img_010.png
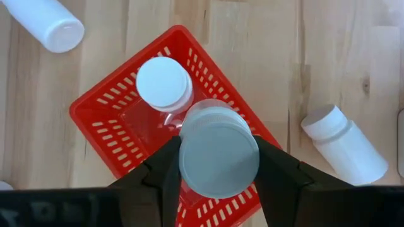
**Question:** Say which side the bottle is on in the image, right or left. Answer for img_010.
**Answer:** Right

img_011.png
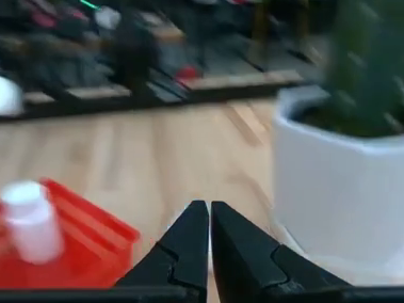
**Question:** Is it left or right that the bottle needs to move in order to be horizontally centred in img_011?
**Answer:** Right

